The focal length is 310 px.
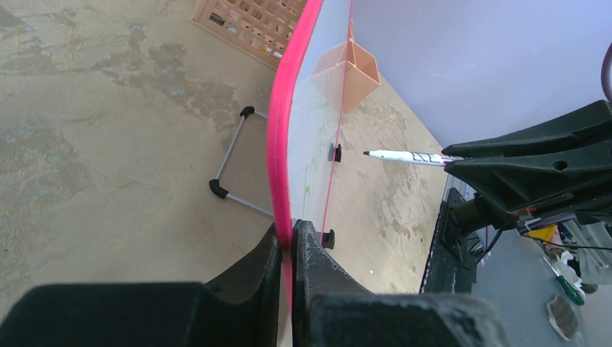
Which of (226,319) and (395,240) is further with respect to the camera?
(395,240)

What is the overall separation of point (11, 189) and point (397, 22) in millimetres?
833

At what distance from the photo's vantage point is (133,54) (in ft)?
1.232

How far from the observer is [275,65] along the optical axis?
541mm

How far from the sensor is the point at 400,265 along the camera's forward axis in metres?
0.506

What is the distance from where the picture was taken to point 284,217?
0.373 ft

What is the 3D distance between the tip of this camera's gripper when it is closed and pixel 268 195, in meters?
0.262

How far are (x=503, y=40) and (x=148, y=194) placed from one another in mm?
806

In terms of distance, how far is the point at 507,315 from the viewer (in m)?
0.627

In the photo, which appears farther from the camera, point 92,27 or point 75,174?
point 92,27

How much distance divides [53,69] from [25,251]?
0.186 metres

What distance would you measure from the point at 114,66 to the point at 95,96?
0.052 m

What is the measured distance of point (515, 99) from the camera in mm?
764

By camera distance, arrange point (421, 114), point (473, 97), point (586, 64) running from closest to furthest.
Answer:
point (586, 64)
point (473, 97)
point (421, 114)

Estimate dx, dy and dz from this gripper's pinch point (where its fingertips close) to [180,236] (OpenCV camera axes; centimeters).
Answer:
(-12.4, 3.5, 16.2)

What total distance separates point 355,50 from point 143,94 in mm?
410

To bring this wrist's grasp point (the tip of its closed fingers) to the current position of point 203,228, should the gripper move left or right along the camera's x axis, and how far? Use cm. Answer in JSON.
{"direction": "left", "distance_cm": 10.6}

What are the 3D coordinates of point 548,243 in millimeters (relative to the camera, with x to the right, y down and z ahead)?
(715, 199, 920)

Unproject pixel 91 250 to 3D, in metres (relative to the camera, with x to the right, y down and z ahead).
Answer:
(-0.186, 0.062, 0.259)

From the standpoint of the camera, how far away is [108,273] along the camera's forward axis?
25.9 cm

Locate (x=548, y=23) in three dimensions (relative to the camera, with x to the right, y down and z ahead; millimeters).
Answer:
(514, -330, 662)

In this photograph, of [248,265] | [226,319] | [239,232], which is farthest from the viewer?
[239,232]

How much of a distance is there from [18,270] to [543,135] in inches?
16.60

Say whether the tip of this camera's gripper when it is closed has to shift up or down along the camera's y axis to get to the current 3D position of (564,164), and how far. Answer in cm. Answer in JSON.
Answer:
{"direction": "up", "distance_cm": 3.4}

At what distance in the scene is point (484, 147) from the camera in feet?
0.860

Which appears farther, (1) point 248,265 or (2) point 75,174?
(2) point 75,174

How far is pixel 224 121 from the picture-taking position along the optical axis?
1.362 feet
